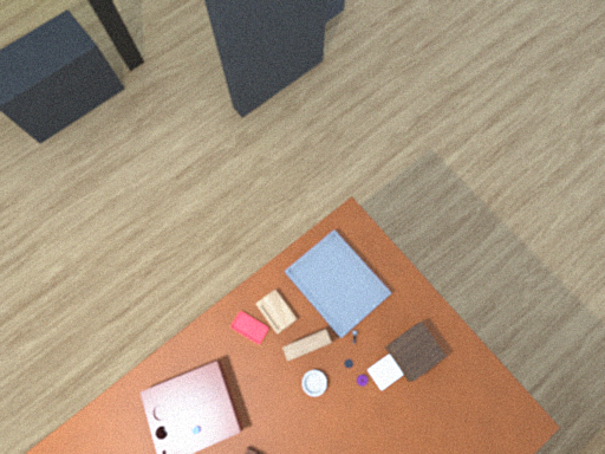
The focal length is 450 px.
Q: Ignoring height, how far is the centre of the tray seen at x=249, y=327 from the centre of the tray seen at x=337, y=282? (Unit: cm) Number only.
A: 25.0
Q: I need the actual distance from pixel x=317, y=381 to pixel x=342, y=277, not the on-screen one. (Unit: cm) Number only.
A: 26.6
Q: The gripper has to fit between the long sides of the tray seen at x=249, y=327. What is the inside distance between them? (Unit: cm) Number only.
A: 4.3
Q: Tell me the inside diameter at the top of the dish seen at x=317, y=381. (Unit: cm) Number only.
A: 5.1
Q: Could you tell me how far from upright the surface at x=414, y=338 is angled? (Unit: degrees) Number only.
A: 80
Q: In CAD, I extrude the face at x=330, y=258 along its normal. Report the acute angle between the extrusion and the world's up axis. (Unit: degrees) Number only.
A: 0
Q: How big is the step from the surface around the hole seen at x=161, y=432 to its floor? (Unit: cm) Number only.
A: 4.9
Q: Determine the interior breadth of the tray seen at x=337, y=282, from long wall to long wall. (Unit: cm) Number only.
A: 16.0
